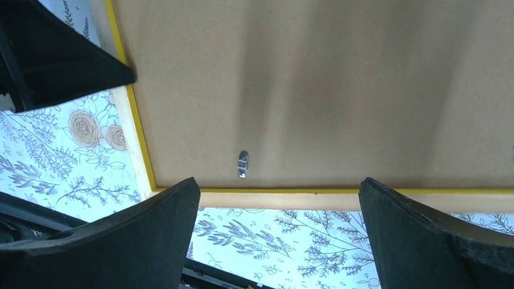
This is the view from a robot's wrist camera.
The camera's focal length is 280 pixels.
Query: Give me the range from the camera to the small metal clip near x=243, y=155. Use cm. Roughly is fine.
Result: 23
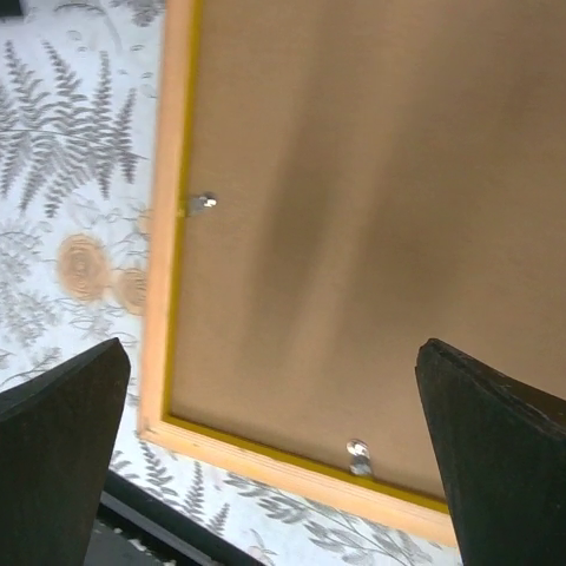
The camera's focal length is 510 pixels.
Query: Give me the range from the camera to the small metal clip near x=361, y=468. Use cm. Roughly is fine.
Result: 24
